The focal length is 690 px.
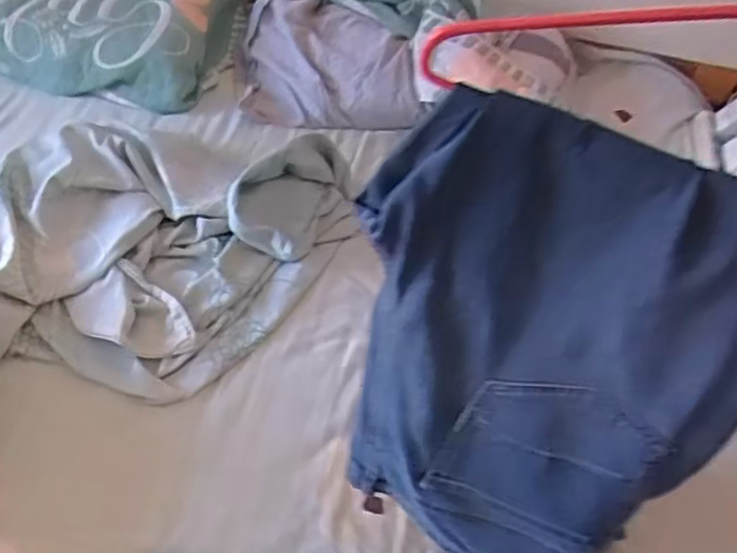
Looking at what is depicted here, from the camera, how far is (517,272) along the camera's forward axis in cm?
45.5

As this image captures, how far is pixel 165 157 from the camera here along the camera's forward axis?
0.964m

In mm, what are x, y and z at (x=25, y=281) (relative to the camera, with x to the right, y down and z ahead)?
(-436, 7, 824)

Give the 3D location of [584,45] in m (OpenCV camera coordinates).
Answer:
(0.370, -0.407, 1.271)

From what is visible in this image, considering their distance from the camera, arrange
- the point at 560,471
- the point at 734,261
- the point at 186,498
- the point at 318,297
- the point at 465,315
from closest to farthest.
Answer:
the point at 734,261 < the point at 465,315 < the point at 560,471 < the point at 186,498 < the point at 318,297

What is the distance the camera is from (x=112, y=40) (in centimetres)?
104.9

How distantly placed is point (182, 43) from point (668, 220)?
2.891 feet

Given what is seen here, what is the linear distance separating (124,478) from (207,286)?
0.253 metres

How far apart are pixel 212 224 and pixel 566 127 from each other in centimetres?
60.6

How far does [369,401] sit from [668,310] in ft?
0.814

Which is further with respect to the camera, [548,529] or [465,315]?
[548,529]

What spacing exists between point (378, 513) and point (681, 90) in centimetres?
90.7

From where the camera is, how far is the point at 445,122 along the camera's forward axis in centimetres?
41.1

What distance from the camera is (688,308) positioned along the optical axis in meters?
0.448

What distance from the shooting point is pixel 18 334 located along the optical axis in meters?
0.790

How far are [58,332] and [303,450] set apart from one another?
33.0 centimetres

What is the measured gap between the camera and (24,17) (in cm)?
104.5

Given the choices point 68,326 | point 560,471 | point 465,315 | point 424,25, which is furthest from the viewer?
point 424,25

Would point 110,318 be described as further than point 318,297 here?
No

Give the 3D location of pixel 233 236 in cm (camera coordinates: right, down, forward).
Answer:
(-18.5, -5.5, 91.5)

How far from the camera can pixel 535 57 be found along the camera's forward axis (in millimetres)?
1153

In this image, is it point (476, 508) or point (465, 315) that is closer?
point (465, 315)

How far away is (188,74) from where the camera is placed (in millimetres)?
1080
